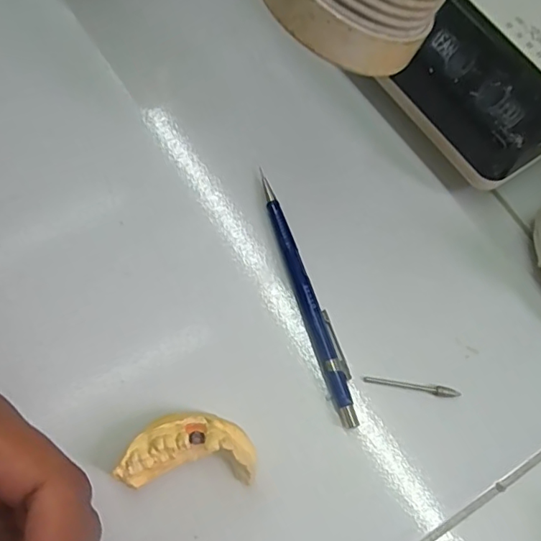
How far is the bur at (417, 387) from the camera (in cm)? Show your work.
Edges: (363, 376), (460, 395)
True span parallel to the image plane ≈ 4.8 cm
Span in the image = √((460 - 363)² + (395 - 376)²) = 99 px
Focal length ≈ 510 px
Distance from the camera = focal length × true span / span in the image = 510 × 4.8 / 99 = 24.7 cm
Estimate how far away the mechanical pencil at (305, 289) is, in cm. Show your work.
Edges: (265, 177), (354, 428)
True span parallel to the image plane ≈ 13.2 cm
Span in the image = √((354 - 265)² + (428 - 177)²) = 266 px
Distance from the camera = focal length × true span / span in the image = 510 × 13.2 / 266 = 25.3 cm
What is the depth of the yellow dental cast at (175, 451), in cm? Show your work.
Edges: (114, 468), (256, 463)
True span parallel to the image plane ≈ 6.2 cm
Span in the image = √((256 - 114)² + (468 - 463)²) = 142 px
Distance from the camera = focal length × true span / span in the image = 510 × 6.2 / 142 = 22.3 cm
